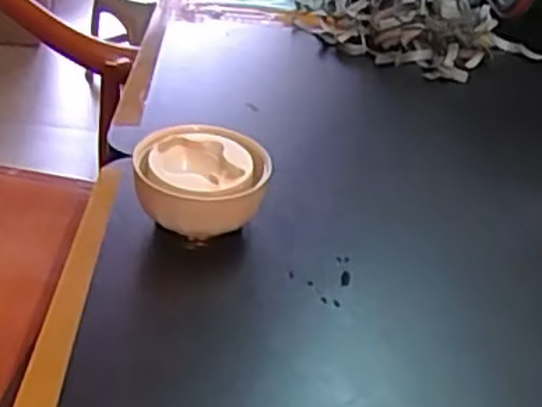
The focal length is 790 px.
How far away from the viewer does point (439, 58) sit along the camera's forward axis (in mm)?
838

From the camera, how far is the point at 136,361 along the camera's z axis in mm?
437

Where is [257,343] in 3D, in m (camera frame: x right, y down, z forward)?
(-0.008, 0.083, 0.462)

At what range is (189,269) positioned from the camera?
20.33 inches

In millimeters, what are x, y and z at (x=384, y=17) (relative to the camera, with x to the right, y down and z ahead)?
(122, -198, 874)

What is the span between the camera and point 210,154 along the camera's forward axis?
55.8 cm

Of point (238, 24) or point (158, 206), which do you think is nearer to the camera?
point (158, 206)

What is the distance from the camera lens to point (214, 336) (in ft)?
1.520

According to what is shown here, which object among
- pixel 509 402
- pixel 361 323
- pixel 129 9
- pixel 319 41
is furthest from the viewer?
pixel 129 9

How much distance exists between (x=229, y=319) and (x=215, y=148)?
0.136m

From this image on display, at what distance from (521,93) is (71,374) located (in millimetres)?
619

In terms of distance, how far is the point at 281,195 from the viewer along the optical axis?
0.605 m

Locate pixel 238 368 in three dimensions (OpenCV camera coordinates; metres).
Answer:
(-0.019, 0.094, 0.442)

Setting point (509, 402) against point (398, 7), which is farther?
point (398, 7)

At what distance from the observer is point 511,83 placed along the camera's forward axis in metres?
0.876

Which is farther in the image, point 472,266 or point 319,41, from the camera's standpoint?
point 319,41

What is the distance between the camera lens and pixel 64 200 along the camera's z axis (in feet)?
3.606

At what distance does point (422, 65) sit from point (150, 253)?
439 mm

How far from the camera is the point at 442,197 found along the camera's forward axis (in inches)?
24.85

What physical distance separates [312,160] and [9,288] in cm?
64.4

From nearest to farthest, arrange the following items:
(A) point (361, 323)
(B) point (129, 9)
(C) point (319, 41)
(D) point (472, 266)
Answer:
(A) point (361, 323), (D) point (472, 266), (C) point (319, 41), (B) point (129, 9)

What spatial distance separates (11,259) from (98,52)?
0.339m

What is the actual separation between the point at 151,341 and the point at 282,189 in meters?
0.200
